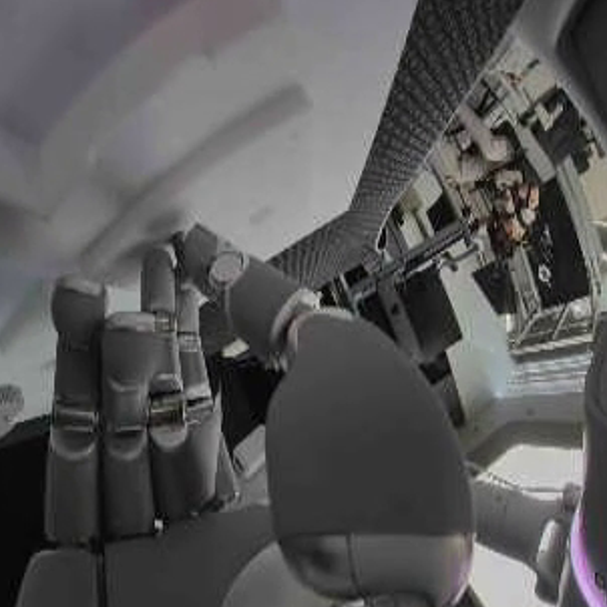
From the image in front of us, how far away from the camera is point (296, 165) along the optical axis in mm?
139

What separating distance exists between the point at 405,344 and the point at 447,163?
5.505 feet

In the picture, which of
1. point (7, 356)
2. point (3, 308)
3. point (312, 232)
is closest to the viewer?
point (3, 308)

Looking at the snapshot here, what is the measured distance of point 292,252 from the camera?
282 millimetres

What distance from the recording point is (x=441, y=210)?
4.334ft

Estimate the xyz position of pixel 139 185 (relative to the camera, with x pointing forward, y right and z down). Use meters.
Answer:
(0.083, -0.057, -0.036)

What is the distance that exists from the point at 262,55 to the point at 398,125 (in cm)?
13.2

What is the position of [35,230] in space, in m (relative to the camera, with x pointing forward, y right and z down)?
(0.060, -0.088, -0.024)

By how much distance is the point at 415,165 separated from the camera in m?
0.266

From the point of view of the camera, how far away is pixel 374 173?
0.737ft

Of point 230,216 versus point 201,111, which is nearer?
point 201,111

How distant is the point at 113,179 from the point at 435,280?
131.1 centimetres

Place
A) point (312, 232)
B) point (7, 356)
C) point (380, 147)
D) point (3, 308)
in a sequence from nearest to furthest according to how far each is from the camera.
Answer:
point (3, 308), point (7, 356), point (380, 147), point (312, 232)

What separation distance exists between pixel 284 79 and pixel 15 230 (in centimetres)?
10.1

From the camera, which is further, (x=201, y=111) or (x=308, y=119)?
(x=308, y=119)

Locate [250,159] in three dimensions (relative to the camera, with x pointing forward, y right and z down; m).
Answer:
(0.110, -0.021, -0.050)

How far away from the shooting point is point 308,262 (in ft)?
1.173

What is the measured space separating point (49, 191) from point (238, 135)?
68mm

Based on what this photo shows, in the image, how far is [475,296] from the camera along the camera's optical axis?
3.074 m

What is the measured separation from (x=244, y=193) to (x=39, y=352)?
5.86 inches

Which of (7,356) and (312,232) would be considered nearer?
(7,356)

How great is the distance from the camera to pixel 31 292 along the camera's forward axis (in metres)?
0.076

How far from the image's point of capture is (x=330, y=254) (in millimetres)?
394
